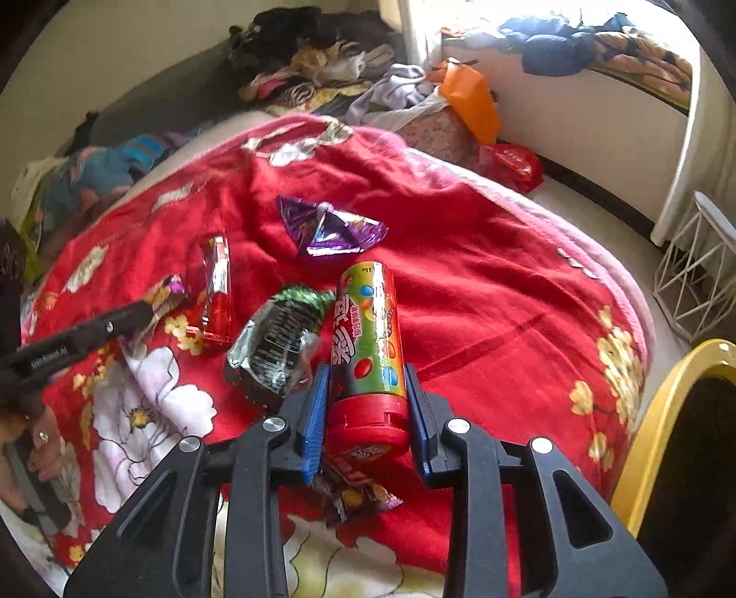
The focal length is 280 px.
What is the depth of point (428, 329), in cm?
15.3
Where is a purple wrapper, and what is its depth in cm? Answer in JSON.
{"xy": [329, 226], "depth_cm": 18.5}
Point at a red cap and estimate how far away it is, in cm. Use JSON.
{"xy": [368, 418], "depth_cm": 8.7}
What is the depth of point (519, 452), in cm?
7.0
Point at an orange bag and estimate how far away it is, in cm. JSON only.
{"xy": [469, 101], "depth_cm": 99.7}
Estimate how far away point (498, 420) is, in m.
0.114
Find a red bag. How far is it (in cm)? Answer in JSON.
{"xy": [511, 163], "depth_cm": 105.8}
